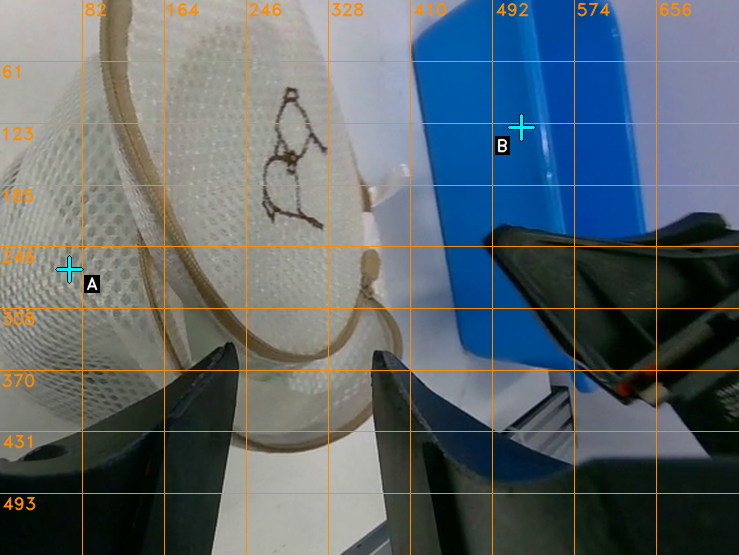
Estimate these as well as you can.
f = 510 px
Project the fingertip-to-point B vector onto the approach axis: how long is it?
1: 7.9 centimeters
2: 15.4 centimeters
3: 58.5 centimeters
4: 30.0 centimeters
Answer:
4
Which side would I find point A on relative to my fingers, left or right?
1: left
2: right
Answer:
1
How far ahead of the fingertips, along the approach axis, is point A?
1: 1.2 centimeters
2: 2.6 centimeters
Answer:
2
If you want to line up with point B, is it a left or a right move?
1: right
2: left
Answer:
1
